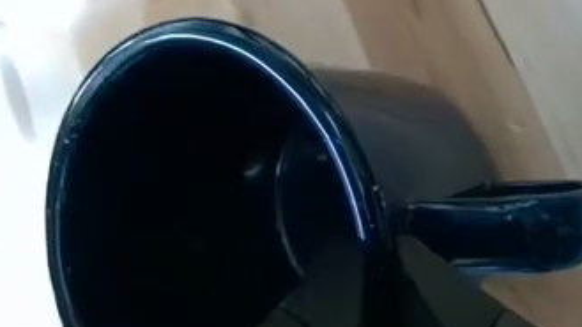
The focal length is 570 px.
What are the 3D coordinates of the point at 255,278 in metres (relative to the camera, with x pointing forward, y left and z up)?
(0.157, 0.009, -0.031)

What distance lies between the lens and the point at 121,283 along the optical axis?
0.14 m

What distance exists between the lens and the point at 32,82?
0.993 feet

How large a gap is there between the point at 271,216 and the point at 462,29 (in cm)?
8.7

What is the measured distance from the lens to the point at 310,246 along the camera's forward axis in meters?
0.16

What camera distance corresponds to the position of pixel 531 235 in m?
0.10

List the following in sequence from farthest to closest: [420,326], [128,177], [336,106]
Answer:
[128,177] > [336,106] > [420,326]

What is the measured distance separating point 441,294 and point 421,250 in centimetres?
1.8

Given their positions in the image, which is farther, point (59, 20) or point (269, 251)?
point (59, 20)

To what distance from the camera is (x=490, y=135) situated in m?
0.18

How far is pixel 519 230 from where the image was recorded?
3.90 inches

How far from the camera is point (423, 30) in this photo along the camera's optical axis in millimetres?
190

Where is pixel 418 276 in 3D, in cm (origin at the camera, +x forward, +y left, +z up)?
(8.4, -1.9, -1.7)

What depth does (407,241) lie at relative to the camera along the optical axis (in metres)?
0.10

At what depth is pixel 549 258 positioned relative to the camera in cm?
9.7

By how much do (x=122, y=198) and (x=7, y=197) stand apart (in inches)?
7.95

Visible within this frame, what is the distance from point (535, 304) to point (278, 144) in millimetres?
92

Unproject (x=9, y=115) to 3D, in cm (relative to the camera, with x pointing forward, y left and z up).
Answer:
(31.3, 14.8, 2.5)

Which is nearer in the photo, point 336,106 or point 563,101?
point 336,106

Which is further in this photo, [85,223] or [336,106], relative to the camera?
[85,223]

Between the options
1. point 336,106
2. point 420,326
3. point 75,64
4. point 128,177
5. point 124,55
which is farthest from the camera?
point 75,64

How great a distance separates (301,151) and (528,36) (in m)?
0.08
